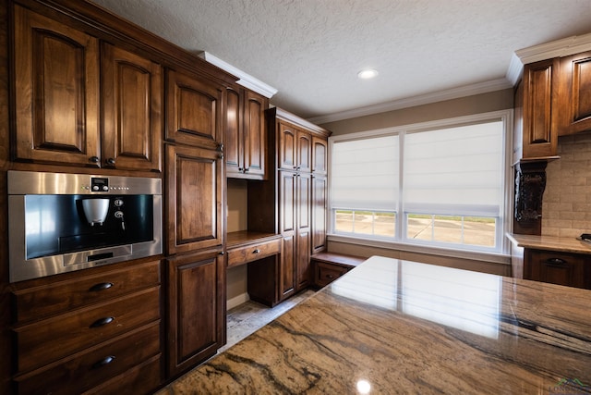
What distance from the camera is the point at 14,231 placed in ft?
3.74

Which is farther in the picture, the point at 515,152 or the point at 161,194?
the point at 515,152

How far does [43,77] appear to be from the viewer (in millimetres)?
1205

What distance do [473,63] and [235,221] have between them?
3.00 metres

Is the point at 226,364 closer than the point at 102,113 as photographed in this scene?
Yes

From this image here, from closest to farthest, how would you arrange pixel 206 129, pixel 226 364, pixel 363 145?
1. pixel 226 364
2. pixel 206 129
3. pixel 363 145

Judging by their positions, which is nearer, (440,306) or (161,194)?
(440,306)

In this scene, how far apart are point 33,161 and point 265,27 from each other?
165cm

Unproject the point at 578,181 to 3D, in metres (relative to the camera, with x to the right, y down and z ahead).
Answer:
(2.69, -0.15, 2.31)

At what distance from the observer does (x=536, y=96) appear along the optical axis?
2.17 metres

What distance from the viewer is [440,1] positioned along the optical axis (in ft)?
5.14

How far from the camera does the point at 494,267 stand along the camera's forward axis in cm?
271

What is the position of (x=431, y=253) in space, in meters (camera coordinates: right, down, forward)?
(1.70, 0.69, 3.04)

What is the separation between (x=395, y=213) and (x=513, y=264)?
51.3 inches

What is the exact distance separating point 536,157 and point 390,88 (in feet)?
5.10

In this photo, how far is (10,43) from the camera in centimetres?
112

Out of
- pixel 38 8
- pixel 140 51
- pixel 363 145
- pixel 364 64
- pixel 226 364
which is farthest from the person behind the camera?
pixel 363 145

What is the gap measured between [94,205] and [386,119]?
334 centimetres

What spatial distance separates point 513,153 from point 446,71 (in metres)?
1.15

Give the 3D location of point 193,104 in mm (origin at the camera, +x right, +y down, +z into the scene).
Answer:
(-778, -704, 1855)

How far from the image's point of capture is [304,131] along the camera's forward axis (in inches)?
131

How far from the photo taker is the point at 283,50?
6.94ft

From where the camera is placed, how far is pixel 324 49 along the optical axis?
2.10 metres
